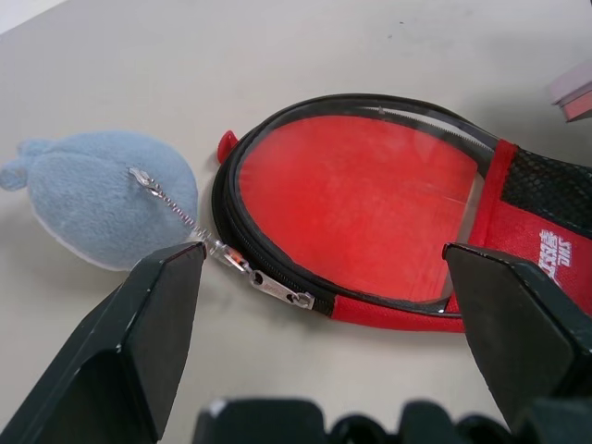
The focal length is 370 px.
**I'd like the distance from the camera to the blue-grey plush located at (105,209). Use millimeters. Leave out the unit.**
148

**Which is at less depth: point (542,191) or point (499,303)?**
point (499,303)

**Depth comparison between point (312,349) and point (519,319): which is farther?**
point (312,349)

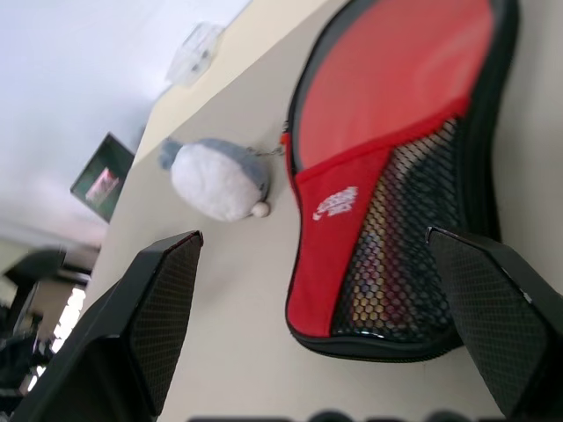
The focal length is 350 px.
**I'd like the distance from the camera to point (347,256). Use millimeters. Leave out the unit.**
190

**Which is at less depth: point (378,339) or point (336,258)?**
point (378,339)

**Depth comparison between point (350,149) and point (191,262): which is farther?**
point (350,149)

